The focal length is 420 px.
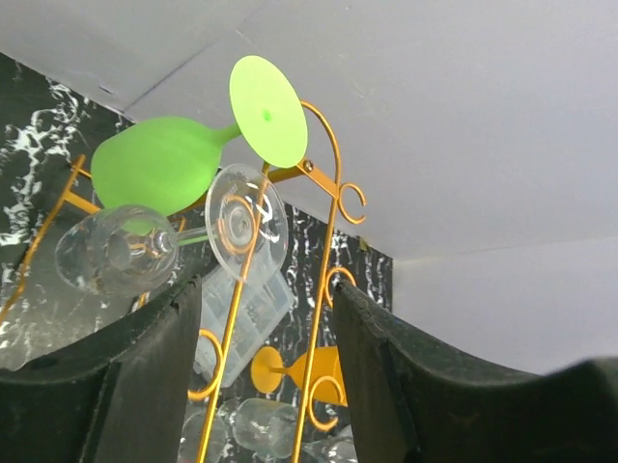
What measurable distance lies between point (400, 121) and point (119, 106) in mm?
378

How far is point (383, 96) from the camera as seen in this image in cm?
52.3

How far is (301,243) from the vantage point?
2.685 ft

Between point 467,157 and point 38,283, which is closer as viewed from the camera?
point 38,283

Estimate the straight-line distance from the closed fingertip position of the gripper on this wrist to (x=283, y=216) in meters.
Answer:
0.125

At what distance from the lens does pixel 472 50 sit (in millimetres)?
450

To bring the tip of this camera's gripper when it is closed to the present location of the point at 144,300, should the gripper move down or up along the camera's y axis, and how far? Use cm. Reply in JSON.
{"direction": "down", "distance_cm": 7.3}

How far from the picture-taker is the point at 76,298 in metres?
0.472

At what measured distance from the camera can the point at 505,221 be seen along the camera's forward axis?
848mm

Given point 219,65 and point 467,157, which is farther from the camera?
point 467,157

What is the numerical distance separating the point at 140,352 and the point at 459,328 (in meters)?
0.990

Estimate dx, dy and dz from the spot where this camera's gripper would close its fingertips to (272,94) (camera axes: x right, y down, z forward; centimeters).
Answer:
(-0.9, -11.2, 13.3)

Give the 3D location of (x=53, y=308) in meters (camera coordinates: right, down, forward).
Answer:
(-0.292, 0.088, 0.449)

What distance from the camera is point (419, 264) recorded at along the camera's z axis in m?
1.093

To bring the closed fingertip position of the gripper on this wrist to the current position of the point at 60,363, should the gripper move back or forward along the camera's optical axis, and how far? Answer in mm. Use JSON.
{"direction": "back", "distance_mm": 80}

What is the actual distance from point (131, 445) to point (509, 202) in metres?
0.803

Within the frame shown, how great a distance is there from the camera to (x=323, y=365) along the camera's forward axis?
1.915 ft

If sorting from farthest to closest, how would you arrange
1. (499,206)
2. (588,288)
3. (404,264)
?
1. (404,264)
2. (588,288)
3. (499,206)

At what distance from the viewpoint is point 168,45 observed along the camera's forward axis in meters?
0.449

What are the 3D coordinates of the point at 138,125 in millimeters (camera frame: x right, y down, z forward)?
(-136, -84, 322)

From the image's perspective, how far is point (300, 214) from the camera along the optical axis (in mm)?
833

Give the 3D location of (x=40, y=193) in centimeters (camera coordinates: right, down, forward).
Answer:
(-31.3, -4.5, 45.7)

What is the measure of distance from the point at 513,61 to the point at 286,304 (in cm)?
45.9

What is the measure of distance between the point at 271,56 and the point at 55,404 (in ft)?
1.538

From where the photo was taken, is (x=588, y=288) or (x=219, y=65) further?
(x=588, y=288)

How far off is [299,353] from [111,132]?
489mm

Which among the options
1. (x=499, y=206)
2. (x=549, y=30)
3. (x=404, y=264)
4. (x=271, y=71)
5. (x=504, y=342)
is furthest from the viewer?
(x=404, y=264)
